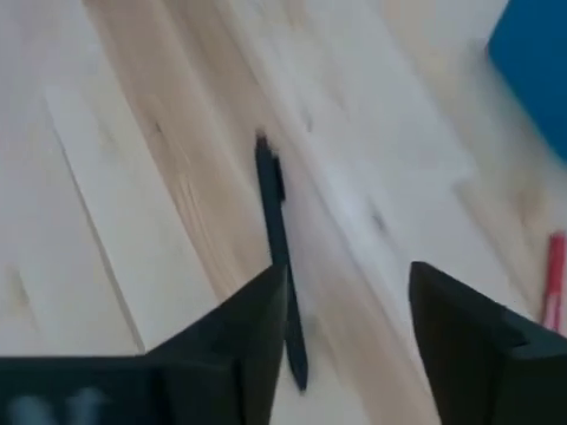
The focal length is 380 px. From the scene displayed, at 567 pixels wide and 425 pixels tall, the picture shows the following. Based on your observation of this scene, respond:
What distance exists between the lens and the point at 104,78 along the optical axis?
0.244 m

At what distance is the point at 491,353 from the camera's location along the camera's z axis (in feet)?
0.215

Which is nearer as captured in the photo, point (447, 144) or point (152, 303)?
point (152, 303)

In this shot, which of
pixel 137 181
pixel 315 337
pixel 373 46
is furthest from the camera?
pixel 373 46

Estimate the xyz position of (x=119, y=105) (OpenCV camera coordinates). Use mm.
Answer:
(-99, -65, 240)

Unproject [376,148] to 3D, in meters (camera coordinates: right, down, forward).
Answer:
(0.058, -0.040, 0.234)

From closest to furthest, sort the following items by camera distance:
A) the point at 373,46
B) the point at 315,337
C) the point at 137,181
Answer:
1. the point at 315,337
2. the point at 137,181
3. the point at 373,46

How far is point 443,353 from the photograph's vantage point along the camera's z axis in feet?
0.285

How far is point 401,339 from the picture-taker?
0.207 m

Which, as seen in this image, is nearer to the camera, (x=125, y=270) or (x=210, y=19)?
(x=125, y=270)

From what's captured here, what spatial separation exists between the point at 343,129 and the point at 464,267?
0.362 feet

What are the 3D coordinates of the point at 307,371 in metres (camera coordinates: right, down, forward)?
(0.013, 0.084, 0.201)

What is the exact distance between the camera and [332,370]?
8.00 inches

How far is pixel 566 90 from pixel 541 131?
3.6cm

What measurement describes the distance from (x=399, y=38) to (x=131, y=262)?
8.69 inches

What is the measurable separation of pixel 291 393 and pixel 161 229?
0.375 ft

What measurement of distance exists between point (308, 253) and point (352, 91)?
0.108 meters

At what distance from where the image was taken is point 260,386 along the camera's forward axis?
2.93 inches

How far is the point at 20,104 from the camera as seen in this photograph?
239 millimetres

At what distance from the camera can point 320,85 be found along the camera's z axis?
0.802 ft

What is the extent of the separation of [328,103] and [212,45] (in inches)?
3.33

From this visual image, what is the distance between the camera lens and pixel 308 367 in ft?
0.667

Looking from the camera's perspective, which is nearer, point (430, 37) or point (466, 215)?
point (466, 215)
